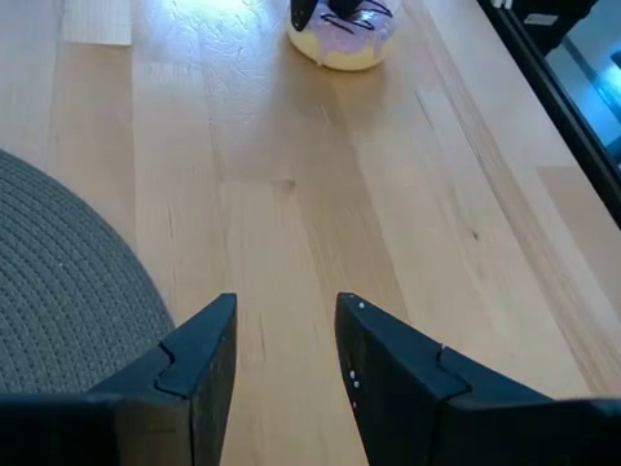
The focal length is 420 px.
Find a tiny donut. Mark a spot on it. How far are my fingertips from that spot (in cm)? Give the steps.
Where the fingertips would meet: pixel (291, 311), depth ≈ 11.0 cm
Tiny donut: pixel (339, 40), depth ≈ 29.5 cm
Forward = object depth − fingertip depth = 29.5 − 11.0 = 18.5 cm
Right of the fingertips ≈ 5.2 cm
Down from the fingertips ≈ -15.8 cm
Straight-line distance = √(forward² + right² + down²) = √(18.5² + 5.2² + (-15.8)²) = 24.9 cm
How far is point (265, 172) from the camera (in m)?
0.256
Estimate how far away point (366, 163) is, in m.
0.275
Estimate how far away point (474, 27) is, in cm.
37.9
